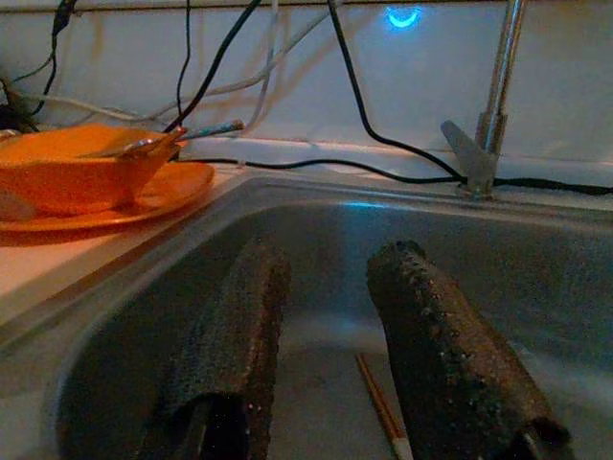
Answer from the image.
Query: I want to know how far the spot at (34,413) is from the camera. In centimetres, please.
Result: 15.3
Query: How far does the camera sit from the chopstick at (378,408)? In centimetres, please.
Result: 36.6
Query: What's the range from the camera to the spot at (459,75)? In centimetres, please.
Result: 41.7
Query: Between the spot at (482,66) and the spot at (81,312), which is nearer the lens?
Result: spot at (81,312)
Query: How far into the scene is the spot at (591,328), counting from the camera? In centimetres, please.
Result: 37.1
Query: Is the spot at (388,427) more distant from the camera than 50 centimeters?
Result: nope
Query: I'd like the distance from the camera to the spot at (404,202). In centimetres, please.
Result: 40.1
